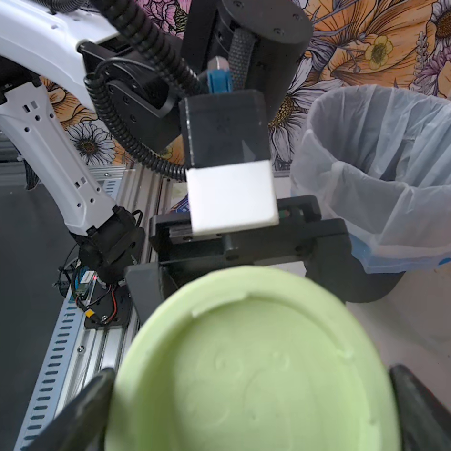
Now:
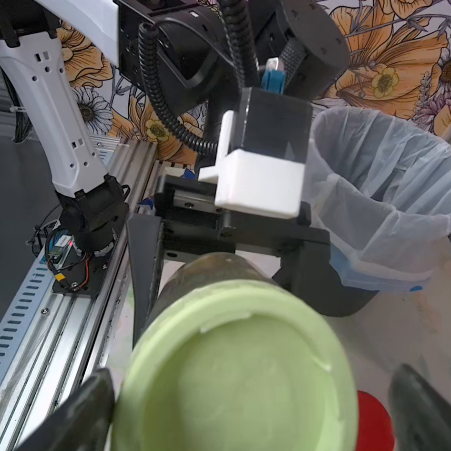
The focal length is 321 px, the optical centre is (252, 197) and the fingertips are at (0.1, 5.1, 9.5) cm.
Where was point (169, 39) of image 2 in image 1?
[133, 77]
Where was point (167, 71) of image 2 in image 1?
[136, 106]
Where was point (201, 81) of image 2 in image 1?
[172, 107]
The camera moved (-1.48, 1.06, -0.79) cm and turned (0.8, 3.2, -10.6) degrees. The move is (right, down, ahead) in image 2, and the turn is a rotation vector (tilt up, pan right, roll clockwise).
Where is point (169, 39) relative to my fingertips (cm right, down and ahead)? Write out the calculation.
In image 1: (133, 77)
Lens distortion: small, but non-square pixels can throw off triangulation
Depth ≈ 20.4 cm
Right of the camera ≈ -5.2 cm
Down from the camera ≈ -9.4 cm
From the fingertips = (right, down, depth) − fingertips = (-5.2, -9.4, 20.4) − (0.1, 5.1, 9.5) = (-5.3, -14.5, 10.9) cm
Between the fingers? no
